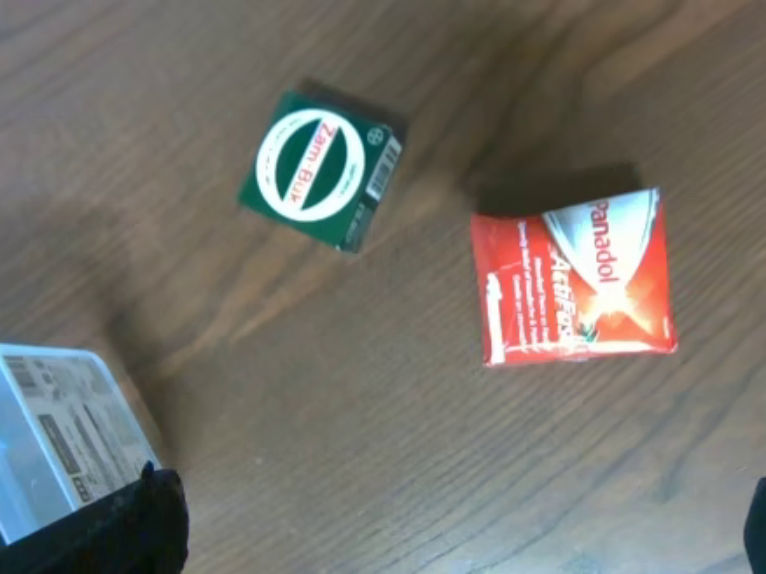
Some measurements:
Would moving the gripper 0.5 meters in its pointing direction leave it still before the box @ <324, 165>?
no
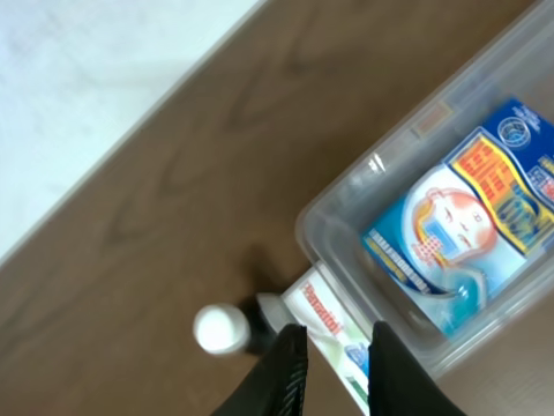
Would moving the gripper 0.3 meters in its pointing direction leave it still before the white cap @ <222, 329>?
no
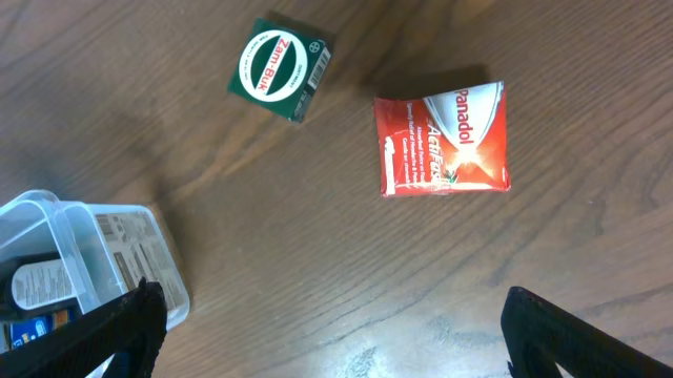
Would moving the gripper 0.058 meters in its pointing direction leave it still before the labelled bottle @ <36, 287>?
yes
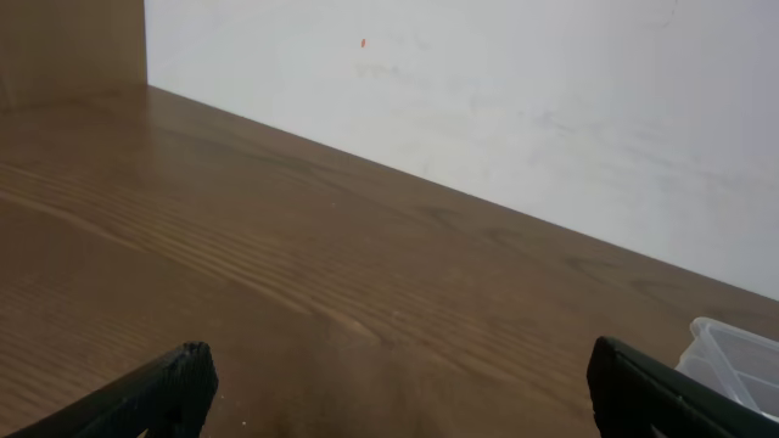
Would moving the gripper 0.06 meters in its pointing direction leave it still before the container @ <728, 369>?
yes
